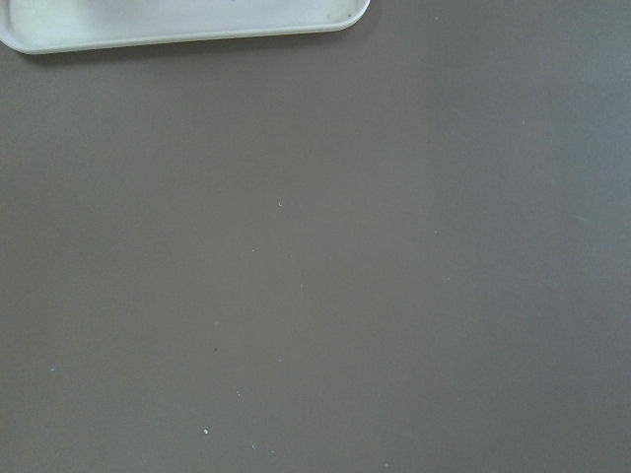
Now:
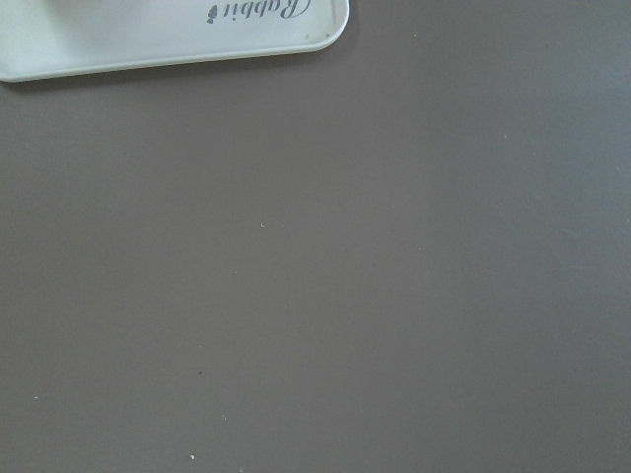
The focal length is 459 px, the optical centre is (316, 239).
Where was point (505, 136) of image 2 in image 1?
[525, 121]
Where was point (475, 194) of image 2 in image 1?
[493, 178]
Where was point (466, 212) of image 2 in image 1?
[484, 196]
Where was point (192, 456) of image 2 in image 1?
[206, 431]
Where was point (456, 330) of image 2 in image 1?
[471, 313]
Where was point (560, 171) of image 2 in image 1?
[579, 158]
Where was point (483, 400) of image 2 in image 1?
[496, 383]
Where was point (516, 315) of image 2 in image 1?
[530, 300]
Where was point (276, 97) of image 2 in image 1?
[296, 76]
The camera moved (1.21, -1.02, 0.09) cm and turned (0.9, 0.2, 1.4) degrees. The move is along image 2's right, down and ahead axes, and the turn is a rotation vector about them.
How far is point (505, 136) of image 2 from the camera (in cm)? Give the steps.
Same point in image 1: (525, 121)
Lens distortion: small
Without the rotation = (525, 121) rotated by (-0.9, -0.2, -1.4) degrees = (519, 124)
Shift in x = 519 - 505 = 14 px
Pixels from centre = 519 - 316 = 203 px
Depth = (focal length * move right - pixels from centre * move ahead) / shift = (459 * 1.21 - 203 * 0.09) / 14 = (555.39 - 18.27) / 14 = 537.12 / 14 = 38.4 cm
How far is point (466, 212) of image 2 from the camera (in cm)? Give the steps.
Same point in image 1: (484, 196)
Lens distortion: small
Without the rotation = (484, 196) rotated by (-0.9, -0.2, -1.4) degrees = (481, 199)
Shift in x = 481 - 466 = 15 px
Pixels from centre = 481 - 316 = 165 px
Depth = (focal length * move right - pixels from centre * move ahead) / shift = (459 * 1.21 - 165 * 0.09) / 15 = (555.39 - 14.85) / 15 = 540.54 / 15 = 36.0 cm
